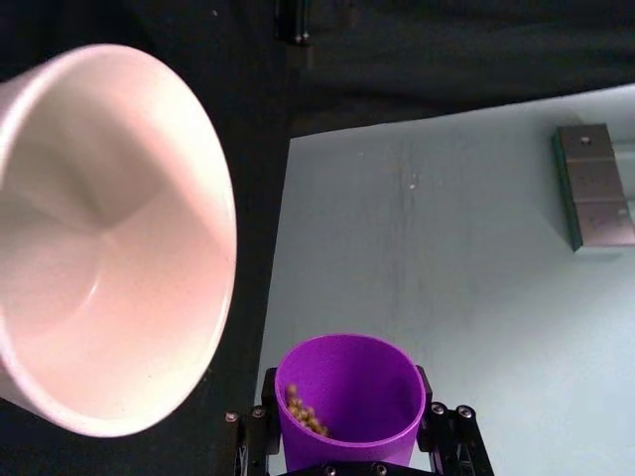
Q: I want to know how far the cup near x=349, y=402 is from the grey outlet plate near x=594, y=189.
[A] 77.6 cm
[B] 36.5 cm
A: A
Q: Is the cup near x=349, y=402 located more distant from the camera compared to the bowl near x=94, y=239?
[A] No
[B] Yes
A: A
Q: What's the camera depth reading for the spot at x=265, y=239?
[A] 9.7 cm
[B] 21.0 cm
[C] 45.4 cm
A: C
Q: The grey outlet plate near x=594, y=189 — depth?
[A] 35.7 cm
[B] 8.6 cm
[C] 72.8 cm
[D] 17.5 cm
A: C
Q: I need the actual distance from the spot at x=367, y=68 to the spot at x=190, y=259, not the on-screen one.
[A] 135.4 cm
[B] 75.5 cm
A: B
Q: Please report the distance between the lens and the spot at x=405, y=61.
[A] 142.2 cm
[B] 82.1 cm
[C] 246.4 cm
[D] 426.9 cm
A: B
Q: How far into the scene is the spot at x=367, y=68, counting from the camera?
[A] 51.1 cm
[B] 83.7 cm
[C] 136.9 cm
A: B
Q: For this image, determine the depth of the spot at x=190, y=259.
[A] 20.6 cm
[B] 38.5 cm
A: A
